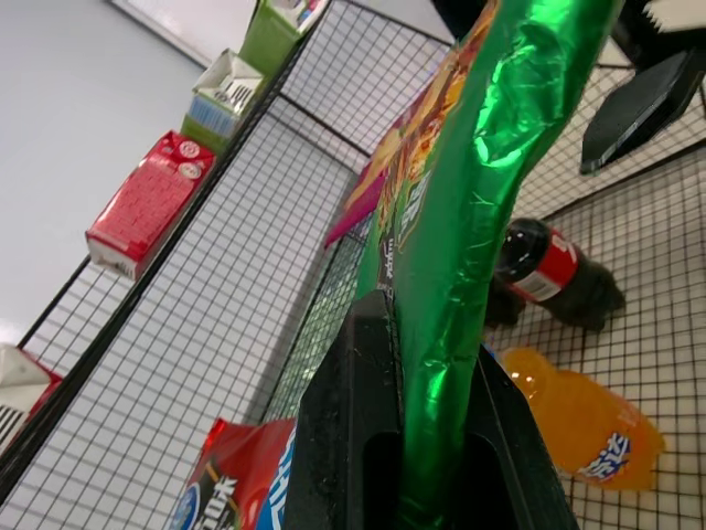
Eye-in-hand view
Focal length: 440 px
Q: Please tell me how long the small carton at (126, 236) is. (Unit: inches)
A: Around 4.4 inches
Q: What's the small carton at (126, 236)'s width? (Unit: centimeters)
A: Around 4.3 centimeters
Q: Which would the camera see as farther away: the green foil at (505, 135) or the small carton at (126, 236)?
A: The small carton
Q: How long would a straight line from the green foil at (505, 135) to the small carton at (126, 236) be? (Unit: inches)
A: Around 11.4 inches
